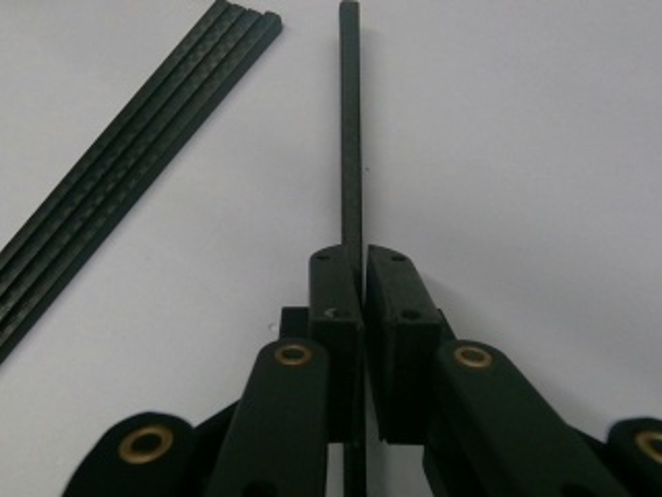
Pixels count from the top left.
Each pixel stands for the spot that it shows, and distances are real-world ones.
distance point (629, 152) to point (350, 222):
8.5 cm
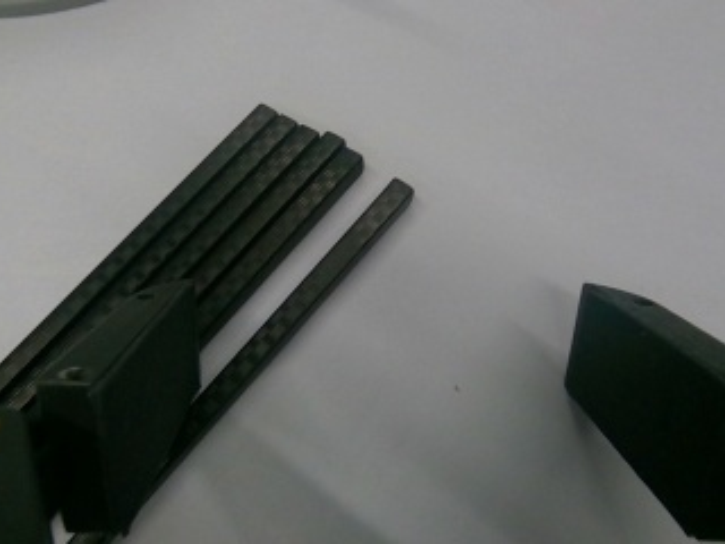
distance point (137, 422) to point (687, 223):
12.9 cm
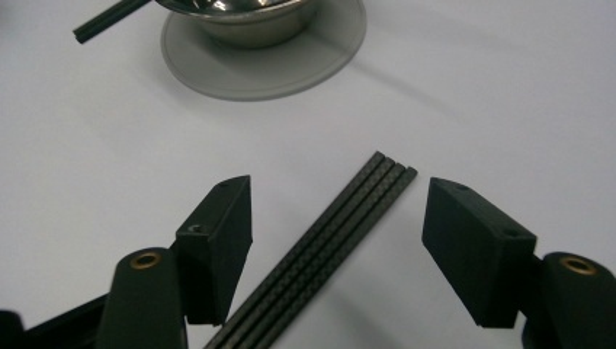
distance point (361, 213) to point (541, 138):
11.7 cm
